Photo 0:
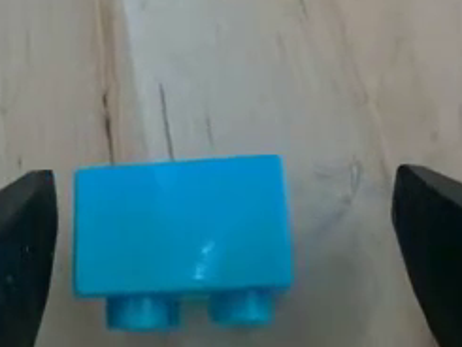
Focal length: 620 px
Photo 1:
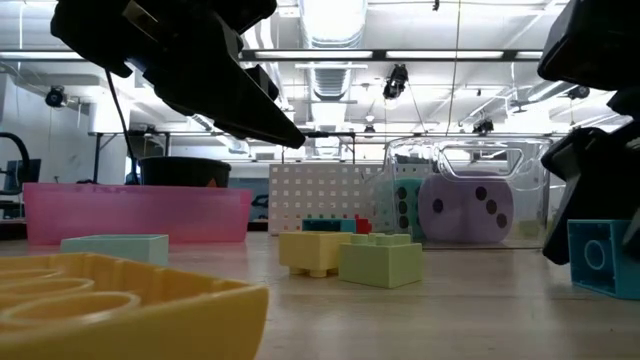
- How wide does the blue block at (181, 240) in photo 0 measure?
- About 0.020m.
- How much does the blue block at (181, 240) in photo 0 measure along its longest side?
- About 0.031m.
